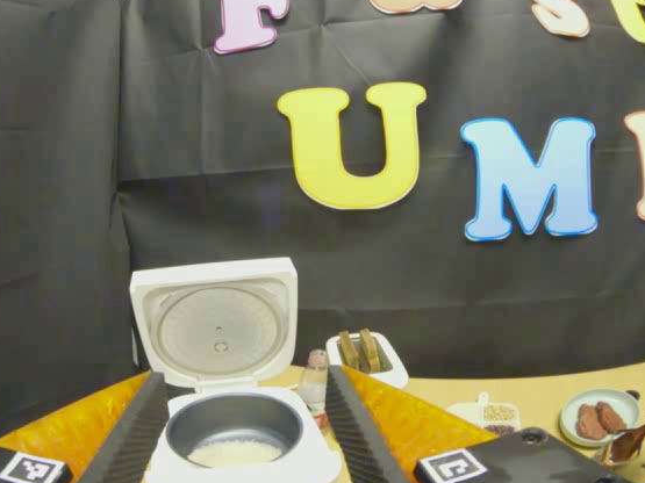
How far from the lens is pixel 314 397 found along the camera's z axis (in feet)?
2.06

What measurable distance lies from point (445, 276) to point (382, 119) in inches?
17.97

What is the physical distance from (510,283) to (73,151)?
1.25 m

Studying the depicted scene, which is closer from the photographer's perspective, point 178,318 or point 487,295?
point 178,318

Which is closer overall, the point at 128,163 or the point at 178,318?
the point at 178,318

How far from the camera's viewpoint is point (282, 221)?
3.066 ft

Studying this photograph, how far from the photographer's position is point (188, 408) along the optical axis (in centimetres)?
54.1

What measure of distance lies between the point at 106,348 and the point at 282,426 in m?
0.70

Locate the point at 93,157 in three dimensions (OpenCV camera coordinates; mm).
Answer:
(-674, -282, 927)

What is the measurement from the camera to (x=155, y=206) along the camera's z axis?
101.2 cm

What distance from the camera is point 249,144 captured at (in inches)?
36.52

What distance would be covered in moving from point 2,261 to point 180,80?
787 millimetres

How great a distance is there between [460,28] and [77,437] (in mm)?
1048

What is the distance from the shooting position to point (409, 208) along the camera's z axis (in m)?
0.87

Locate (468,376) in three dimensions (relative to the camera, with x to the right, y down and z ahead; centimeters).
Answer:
(41.8, 41.9, 91.1)

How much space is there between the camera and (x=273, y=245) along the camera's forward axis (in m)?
0.95

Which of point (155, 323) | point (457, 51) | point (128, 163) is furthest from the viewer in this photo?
point (128, 163)

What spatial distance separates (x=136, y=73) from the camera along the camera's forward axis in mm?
1012

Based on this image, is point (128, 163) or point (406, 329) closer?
point (406, 329)

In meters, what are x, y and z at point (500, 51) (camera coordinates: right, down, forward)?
(0.476, -0.508, 0.741)

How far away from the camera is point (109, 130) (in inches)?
38.90

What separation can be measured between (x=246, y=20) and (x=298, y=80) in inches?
12.03

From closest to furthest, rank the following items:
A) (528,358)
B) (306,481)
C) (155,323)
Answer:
1. (306,481)
2. (155,323)
3. (528,358)
